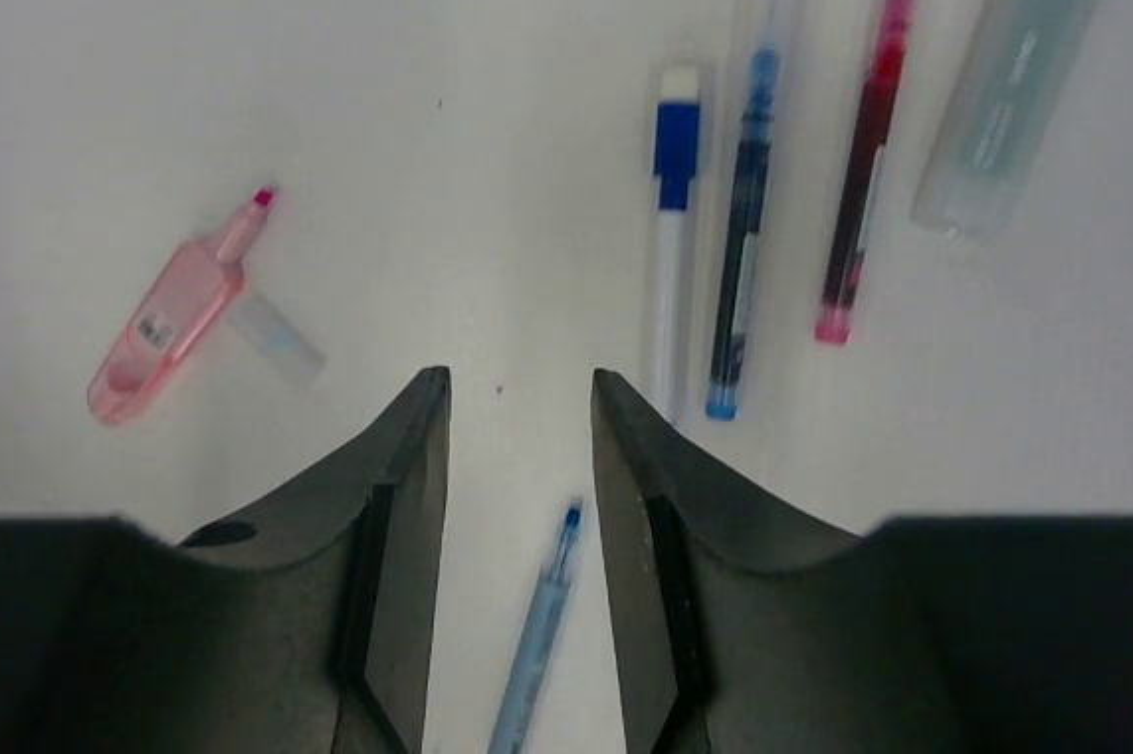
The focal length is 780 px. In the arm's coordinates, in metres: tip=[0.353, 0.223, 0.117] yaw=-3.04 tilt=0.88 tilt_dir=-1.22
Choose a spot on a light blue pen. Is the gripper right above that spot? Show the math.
Light blue pen: pixel (535, 644)
Going straight down, the gripper lands at: (620, 339)
Gap right in the picture ≈ -0.029 m
Gap up in the picture ≈ -0.104 m
Picture right, in the arm's axes = (cos(yaw), sin(yaw)) = (cos(-3.04), sin(-3.04)) = (-0.995, -0.101)
Picture up, in the arm's axes = (-sin(yaw), cos(yaw)) = (0.101, -0.995)
Move = gap right × picture right + gap up × picture up = -0.029 × (-0.995, -0.101) + (-0.104) × (0.101, -0.995) = (0.018, 0.106) m
Goal = tip + move = (0.353, 0.223) + (0.018, 0.106) = (0.371, 0.329) m
Length of the move = √(0.018² + 0.106²) = 0.108 m
Lined up (within 0.02 m)? 0.108 ≥ 0.02, so no
